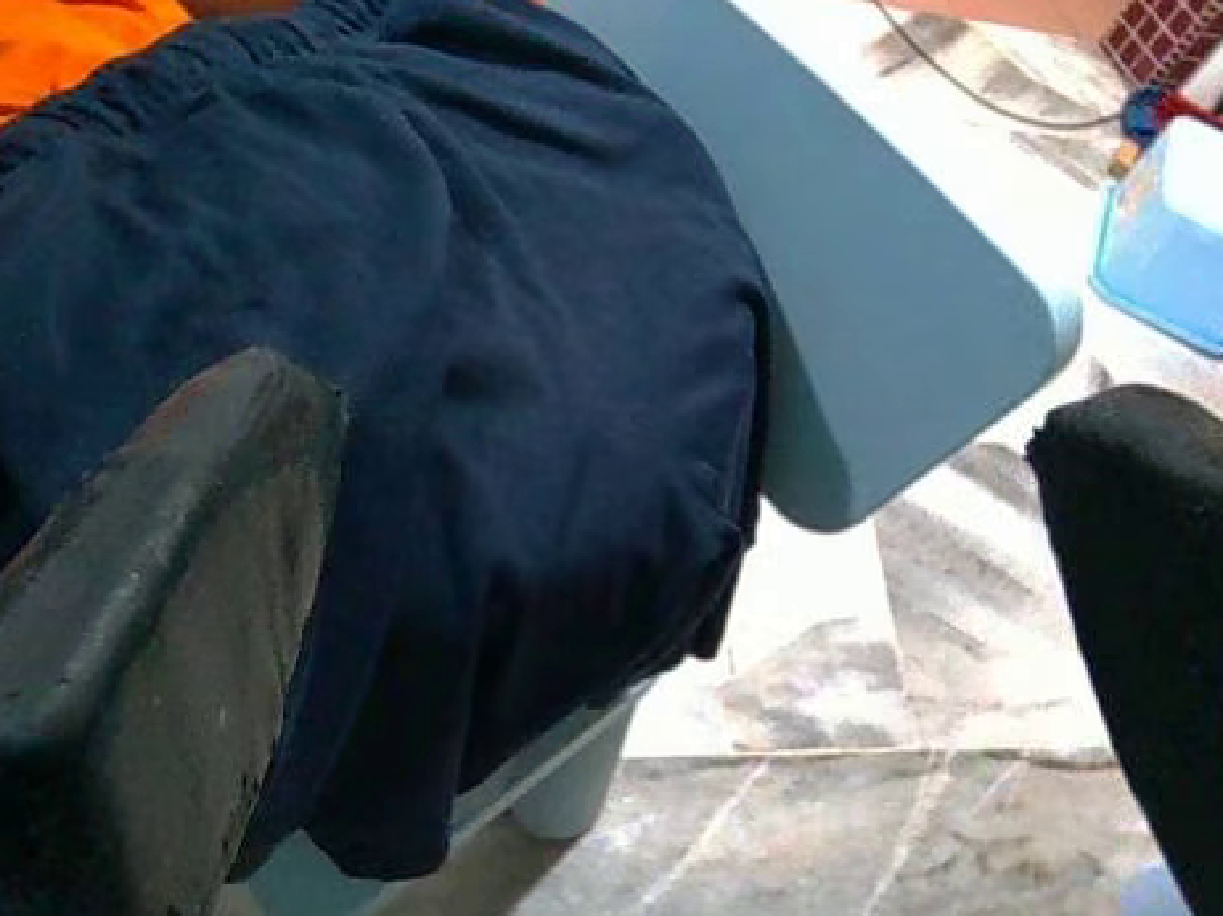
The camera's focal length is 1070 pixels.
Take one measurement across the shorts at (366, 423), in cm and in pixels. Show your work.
Real size ≈ 29.2 cm
Edges: (98, 72), (584, 707)
Size in the image = √((584 − 98)² + (707 − 72)²) = 800 px
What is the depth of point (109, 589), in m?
0.06
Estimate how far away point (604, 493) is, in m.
0.36
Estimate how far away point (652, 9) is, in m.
0.51
